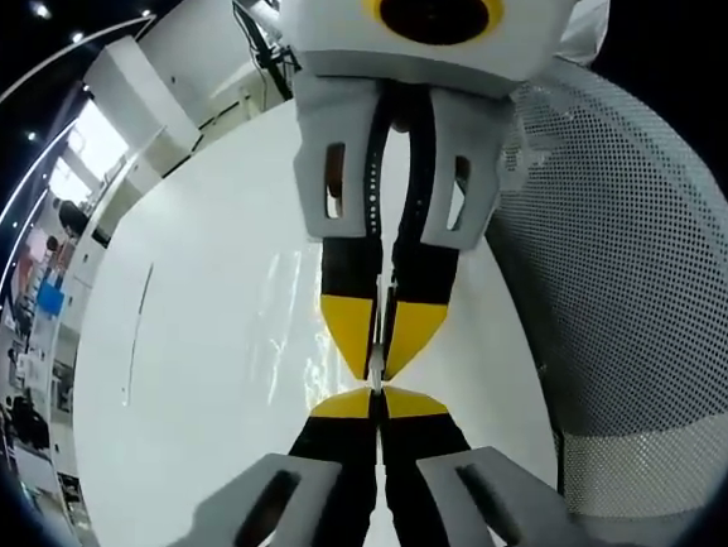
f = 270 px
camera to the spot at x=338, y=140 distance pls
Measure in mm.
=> Around 93 mm
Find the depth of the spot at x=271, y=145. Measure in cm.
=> Around 48.6 cm
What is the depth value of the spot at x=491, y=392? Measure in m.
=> Around 0.175 m
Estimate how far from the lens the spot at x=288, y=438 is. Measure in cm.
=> Around 20.6 cm
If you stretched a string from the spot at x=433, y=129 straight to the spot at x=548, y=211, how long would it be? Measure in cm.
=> Around 15.1 cm
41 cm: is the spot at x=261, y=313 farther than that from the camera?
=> No
